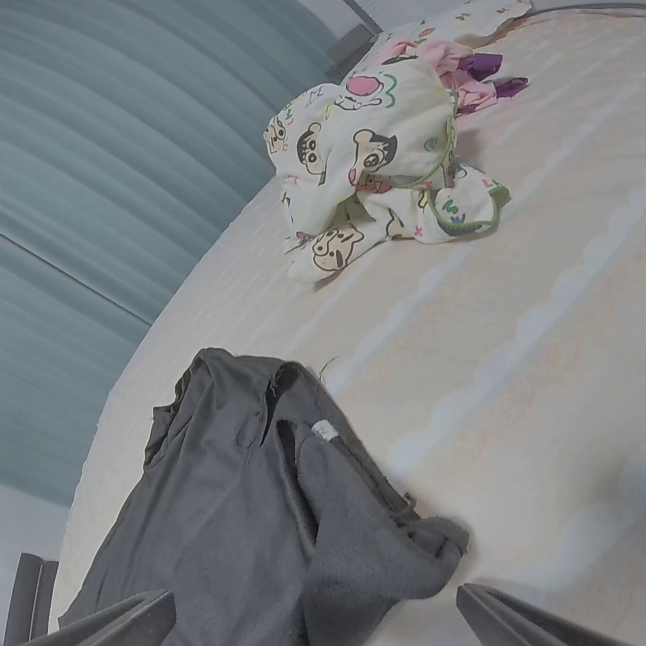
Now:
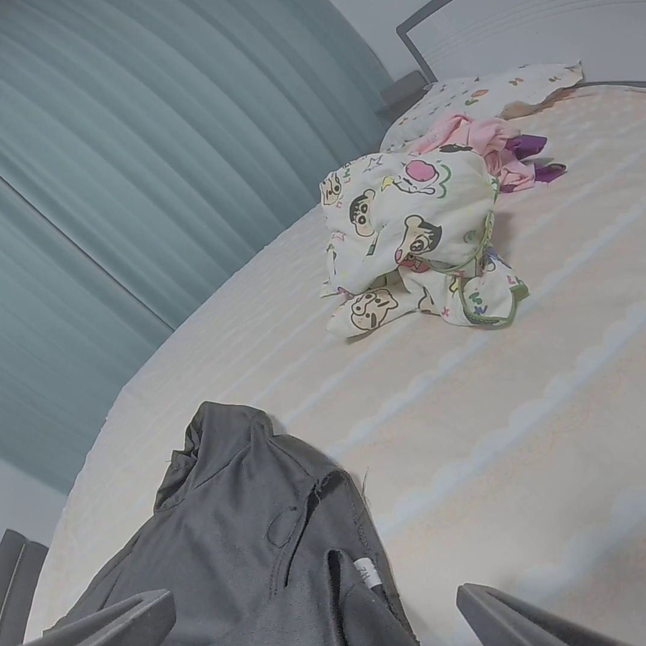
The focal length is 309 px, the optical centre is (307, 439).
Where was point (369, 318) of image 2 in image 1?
[334, 256]
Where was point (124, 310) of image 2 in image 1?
[98, 315]
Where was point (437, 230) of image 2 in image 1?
[392, 141]
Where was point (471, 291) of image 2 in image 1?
[444, 201]
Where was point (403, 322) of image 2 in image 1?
[373, 254]
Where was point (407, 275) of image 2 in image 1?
[367, 198]
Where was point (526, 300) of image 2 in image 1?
[509, 204]
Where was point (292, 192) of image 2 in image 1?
[251, 167]
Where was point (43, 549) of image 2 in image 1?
[55, 564]
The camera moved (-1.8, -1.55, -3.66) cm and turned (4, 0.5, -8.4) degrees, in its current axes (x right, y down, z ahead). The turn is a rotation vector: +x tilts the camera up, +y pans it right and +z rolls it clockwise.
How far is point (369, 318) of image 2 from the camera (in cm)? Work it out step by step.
Match in image 1: (334, 256)
Lens distortion: too large to triangulate
Depth ≈ 28.5 cm
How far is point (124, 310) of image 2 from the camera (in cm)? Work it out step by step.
Match in image 1: (98, 315)
Lens distortion: too large to triangulate
Depth ≈ 140.3 cm
